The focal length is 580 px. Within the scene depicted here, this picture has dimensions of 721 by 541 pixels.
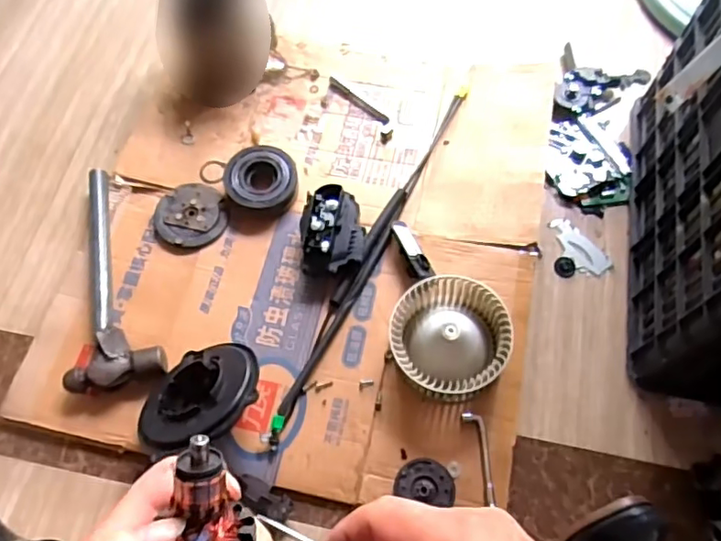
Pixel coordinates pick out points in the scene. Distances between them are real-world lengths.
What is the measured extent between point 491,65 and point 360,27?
243 millimetres

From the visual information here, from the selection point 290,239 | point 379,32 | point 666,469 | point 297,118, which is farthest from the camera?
point 379,32

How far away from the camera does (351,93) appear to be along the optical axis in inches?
36.80

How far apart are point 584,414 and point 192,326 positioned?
517mm

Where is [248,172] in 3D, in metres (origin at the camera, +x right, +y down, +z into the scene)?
(-0.160, -0.139, 0.836)

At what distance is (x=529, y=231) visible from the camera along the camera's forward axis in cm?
79.1

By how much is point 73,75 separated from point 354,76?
47.3 centimetres

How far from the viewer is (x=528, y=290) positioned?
767mm

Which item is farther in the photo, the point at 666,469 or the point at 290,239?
the point at 290,239

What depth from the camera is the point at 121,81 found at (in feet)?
3.196

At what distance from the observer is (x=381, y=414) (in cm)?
72.3

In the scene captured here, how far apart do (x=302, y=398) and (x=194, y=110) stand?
49.6cm

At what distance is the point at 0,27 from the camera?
104.1 cm

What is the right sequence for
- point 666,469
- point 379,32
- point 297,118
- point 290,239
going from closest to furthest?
point 666,469 → point 290,239 → point 297,118 → point 379,32

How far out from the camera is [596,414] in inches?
29.07

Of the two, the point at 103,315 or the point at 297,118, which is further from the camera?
the point at 297,118

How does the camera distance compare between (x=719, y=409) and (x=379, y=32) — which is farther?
(x=379, y=32)

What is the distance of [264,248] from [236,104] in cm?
26.5

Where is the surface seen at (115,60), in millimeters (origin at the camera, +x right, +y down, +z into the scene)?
(-419, -358, 1000)

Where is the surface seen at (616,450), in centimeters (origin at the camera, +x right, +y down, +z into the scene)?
(31.5, 22.2, 72.0)

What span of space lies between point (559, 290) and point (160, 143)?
0.630 metres

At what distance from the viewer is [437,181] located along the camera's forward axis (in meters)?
0.861

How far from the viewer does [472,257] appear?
2.590ft
